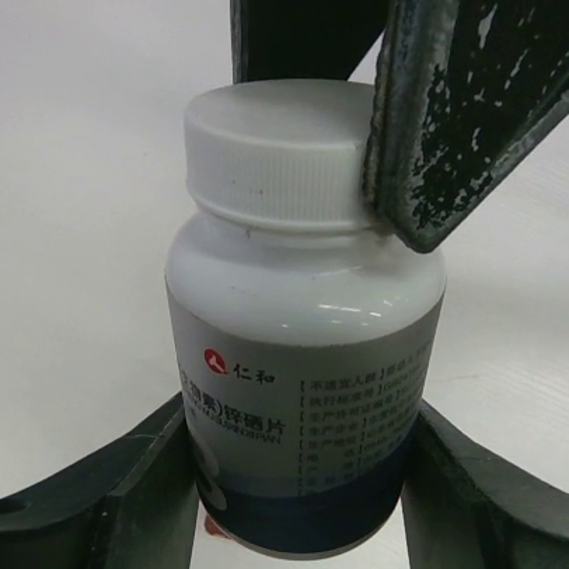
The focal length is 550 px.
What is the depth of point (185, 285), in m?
0.086
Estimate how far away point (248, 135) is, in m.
0.073
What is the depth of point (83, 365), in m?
0.404
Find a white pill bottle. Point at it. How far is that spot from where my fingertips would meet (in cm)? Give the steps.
Where the fingertips would meet: pixel (299, 407), depth ~ 14.9 cm
White pill bottle: pixel (303, 309), depth ~ 7.9 cm
Ahead = object depth - fingertip depth = 7.9 - 14.9 = -7.0 cm
Right of the fingertips ~ 0.0 cm
Down from the fingertips ~ -2.3 cm
Straight-line distance = sqrt(ahead**2 + right**2 + down**2) = sqrt((-7.0)**2 + 0.0**2 + (-2.3)**2) = 7.4 cm
